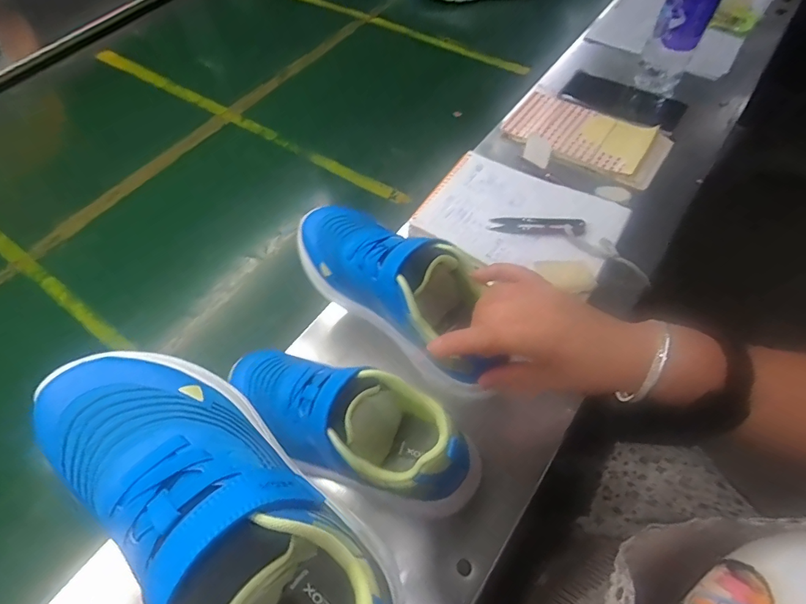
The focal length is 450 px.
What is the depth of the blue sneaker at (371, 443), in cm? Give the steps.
Opposite edges: (229, 375), (481, 478)
Physical span across the view ≈ 22.1 cm
Span in pixels = sqrt((481 - 229)^2 + (478 - 375)^2) = 272 px
Depth = focal length * physical span / span in pixels = 450 * 22.1 / 272 = 36.6 cm
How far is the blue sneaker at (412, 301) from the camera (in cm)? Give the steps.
Opposite edges: (311, 210), (504, 362)
Physical span across the view ≈ 20.5 cm
Span in pixels = sqrt((504 - 311)^2 + (362 - 210)^2) = 246 px
Depth = focal length * physical span / span in pixels = 450 * 20.5 / 246 = 37.5 cm
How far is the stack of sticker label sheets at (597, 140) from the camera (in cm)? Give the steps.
Opposite edges: (516, 107), (662, 164)
Physical span across the view ≈ 20.6 cm
Span in pixels = sqrt((662 - 516)^2 + (164 - 107)^2) = 157 px
Depth = focal length * physical span / span in pixels = 450 * 20.6 / 157 = 59.0 cm
